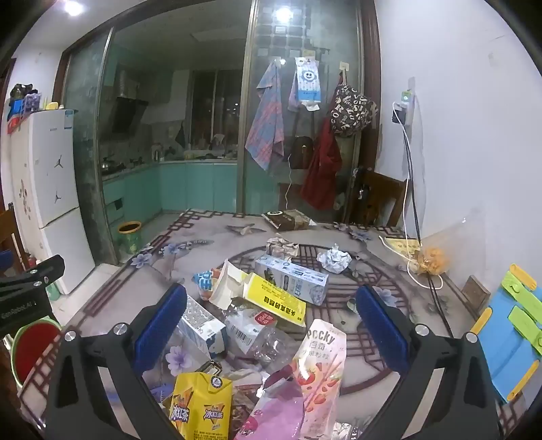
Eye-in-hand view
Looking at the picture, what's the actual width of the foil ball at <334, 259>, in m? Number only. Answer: 0.060
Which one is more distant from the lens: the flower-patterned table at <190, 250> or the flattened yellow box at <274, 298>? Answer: flower-patterned table
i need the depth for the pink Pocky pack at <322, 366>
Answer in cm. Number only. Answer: 19.5
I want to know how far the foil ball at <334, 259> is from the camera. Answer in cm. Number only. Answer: 45.0
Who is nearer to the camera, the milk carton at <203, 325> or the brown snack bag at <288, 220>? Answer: milk carton
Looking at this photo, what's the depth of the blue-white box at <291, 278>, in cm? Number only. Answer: 37.4
